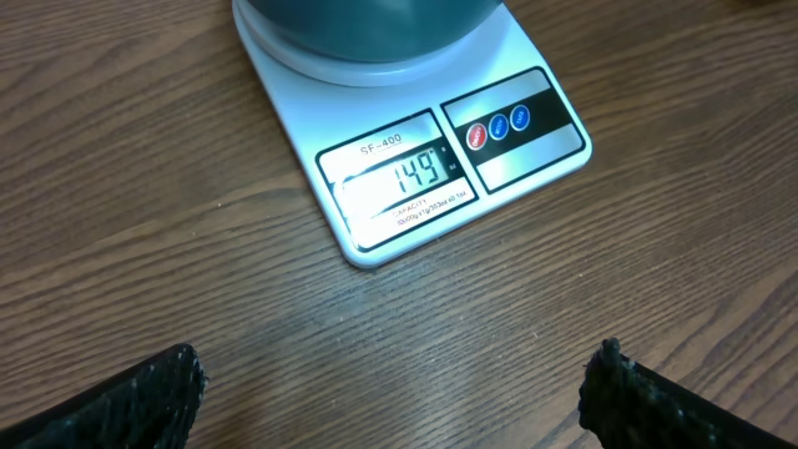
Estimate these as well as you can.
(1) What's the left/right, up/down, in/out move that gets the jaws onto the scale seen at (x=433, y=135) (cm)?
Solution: Right: 1.8 centimetres, up: 2.1 centimetres and forward: 14.2 centimetres.
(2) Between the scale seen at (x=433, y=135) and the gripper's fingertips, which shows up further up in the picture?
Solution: The scale seen at (x=433, y=135).
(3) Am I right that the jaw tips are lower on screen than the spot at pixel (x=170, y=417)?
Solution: No.
